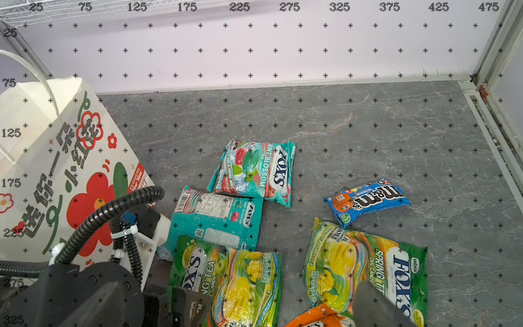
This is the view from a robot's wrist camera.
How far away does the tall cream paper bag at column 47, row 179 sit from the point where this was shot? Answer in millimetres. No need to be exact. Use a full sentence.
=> From the lens, the tall cream paper bag at column 47, row 179 is about 288 millimeters away.
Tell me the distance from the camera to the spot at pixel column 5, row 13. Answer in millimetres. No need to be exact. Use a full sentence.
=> Looking through the camera, the spot at pixel column 5, row 13 is about 492 millimeters away.
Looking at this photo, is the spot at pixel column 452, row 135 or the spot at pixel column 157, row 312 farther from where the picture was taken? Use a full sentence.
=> Of the two, the spot at pixel column 452, row 135 and the spot at pixel column 157, row 312, the farther is the spot at pixel column 452, row 135.
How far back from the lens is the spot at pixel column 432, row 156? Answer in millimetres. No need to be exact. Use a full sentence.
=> From the lens, the spot at pixel column 432, row 156 is about 510 millimeters away.
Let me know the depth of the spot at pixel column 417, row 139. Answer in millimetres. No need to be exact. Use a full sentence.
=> Relative to the camera, the spot at pixel column 417, row 139 sits at a depth of 535 millimeters.
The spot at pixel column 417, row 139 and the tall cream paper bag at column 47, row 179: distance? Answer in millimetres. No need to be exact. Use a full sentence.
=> The real-world distance between the spot at pixel column 417, row 139 and the tall cream paper bag at column 47, row 179 is approximately 591 millimeters.
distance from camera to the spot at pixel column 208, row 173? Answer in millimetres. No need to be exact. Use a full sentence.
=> The spot at pixel column 208, row 173 lies at roughly 555 millimeters from the camera.
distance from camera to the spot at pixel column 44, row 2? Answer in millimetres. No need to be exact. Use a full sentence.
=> The estimated depth of the spot at pixel column 44, row 2 from the camera is 446 millimeters.
